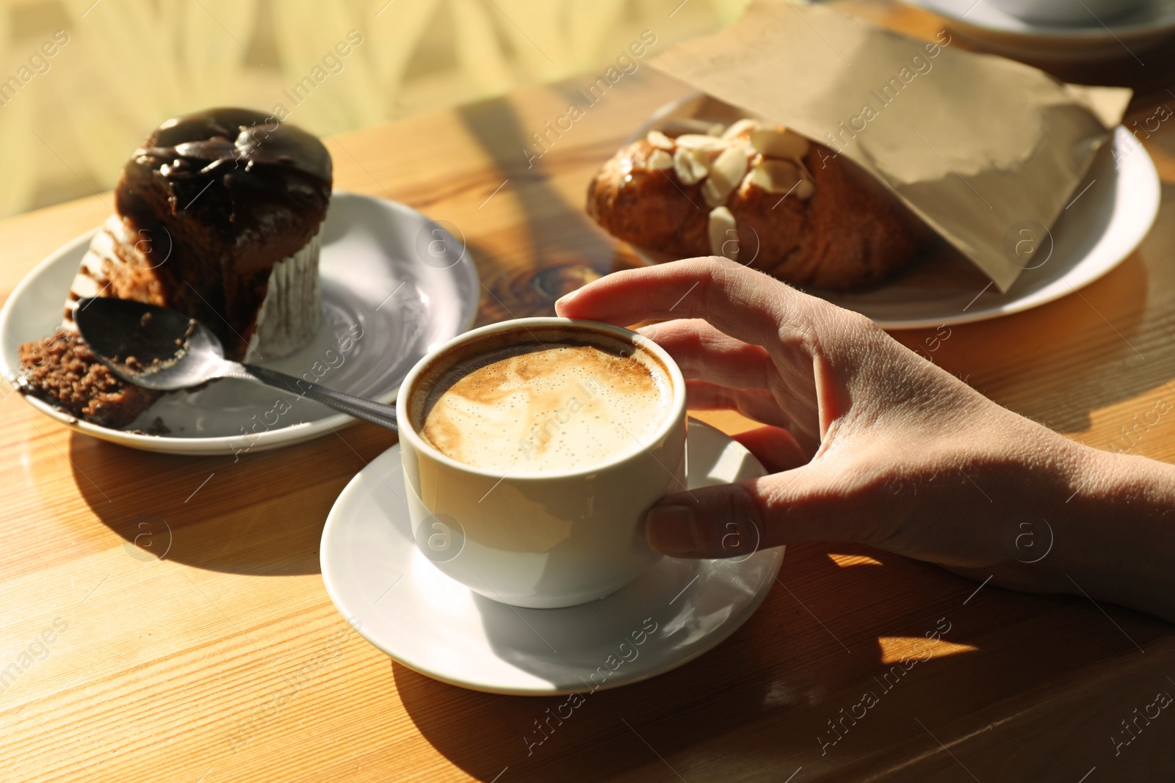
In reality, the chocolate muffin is 3.3 inches wide.
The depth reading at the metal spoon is 17.9 inches.
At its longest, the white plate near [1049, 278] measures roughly 7.0 inches.
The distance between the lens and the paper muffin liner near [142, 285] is 18.8 inches.
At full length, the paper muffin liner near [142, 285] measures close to 3.3 inches.
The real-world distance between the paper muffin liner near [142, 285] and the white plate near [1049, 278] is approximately 12.3 inches.
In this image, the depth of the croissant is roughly 19.6 inches.
